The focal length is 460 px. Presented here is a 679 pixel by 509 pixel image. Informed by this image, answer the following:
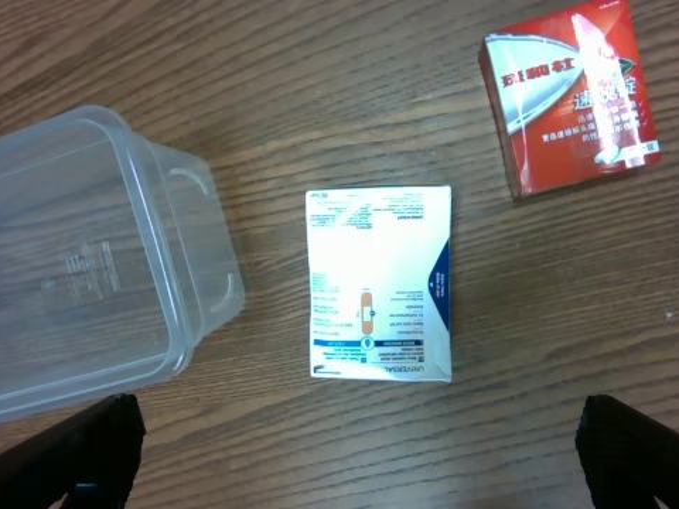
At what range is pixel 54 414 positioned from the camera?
354mm

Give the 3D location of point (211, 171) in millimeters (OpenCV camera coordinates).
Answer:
(-85, -55, 309)

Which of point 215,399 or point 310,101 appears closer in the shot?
point 310,101

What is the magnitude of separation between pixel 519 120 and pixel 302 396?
8.54 inches

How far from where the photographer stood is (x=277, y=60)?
11.49 inches

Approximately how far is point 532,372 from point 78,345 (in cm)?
31.7

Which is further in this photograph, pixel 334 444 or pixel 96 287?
pixel 96 287

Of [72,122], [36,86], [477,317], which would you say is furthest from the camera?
[36,86]

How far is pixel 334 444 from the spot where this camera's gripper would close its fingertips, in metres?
0.23

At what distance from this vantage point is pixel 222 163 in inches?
12.06

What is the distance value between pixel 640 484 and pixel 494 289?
209 millimetres

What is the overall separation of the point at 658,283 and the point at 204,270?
260mm

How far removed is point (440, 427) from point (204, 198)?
0.21 meters

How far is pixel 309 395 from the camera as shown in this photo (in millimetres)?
309

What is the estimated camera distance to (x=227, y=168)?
30.6 centimetres

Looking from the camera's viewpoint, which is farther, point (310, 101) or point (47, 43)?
point (47, 43)

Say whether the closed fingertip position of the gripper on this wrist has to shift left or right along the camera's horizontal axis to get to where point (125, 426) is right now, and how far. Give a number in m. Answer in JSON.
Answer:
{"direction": "left", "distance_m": 0.045}

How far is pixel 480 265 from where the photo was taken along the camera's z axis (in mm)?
277

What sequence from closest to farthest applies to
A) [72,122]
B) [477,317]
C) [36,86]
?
[72,122] < [477,317] < [36,86]

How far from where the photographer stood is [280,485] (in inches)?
12.56

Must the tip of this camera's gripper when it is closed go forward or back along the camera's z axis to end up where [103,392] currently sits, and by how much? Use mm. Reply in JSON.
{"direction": "forward", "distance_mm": 137}

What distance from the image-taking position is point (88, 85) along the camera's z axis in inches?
12.67

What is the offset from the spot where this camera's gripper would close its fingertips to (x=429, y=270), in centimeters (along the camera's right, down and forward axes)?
(4.6, -2.6, 15.5)

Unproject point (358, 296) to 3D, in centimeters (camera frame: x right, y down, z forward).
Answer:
(1.1, 2.3, 25.6)

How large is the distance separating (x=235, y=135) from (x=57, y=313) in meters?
0.19

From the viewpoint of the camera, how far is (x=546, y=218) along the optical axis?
10.49 inches

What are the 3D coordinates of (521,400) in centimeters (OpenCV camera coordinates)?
(11.2, 9.0, 27.9)
